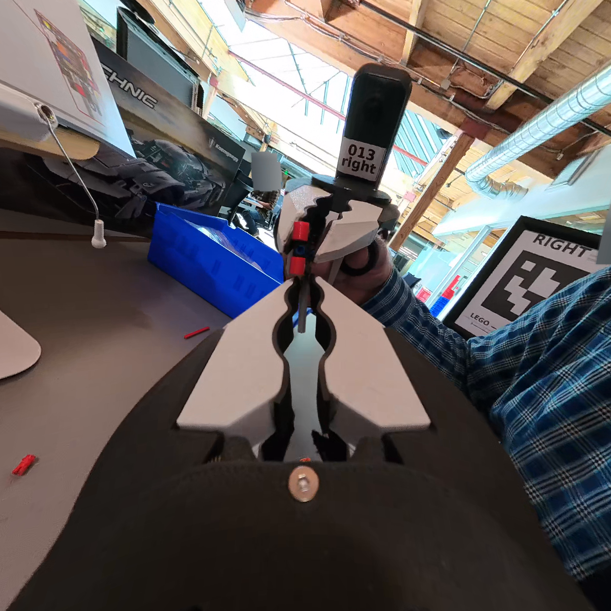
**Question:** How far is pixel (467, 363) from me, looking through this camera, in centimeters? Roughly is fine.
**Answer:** Somewhere near 35 cm.

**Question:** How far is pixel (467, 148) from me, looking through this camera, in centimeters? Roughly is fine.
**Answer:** Somewhere near 345 cm.

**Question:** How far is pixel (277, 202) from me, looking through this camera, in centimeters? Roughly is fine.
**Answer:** Somewhere near 404 cm.

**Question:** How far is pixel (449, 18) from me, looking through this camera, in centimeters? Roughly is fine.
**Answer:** Somewhere near 278 cm.

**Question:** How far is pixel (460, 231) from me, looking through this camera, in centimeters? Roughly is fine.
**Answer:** Somewhere near 488 cm.

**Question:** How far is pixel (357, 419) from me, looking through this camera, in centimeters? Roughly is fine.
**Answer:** Somewhere near 7 cm.

